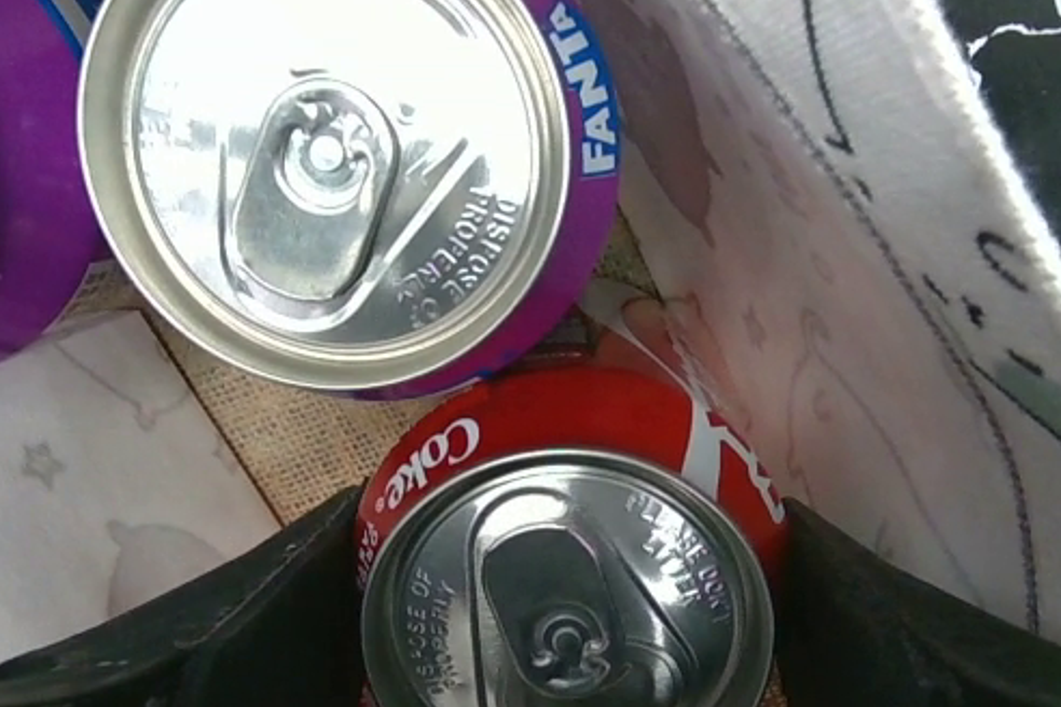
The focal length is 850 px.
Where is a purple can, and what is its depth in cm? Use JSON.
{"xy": [348, 115], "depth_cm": 9.3}
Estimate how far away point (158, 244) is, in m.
0.096
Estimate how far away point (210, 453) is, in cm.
21.3
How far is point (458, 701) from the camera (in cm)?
11.1
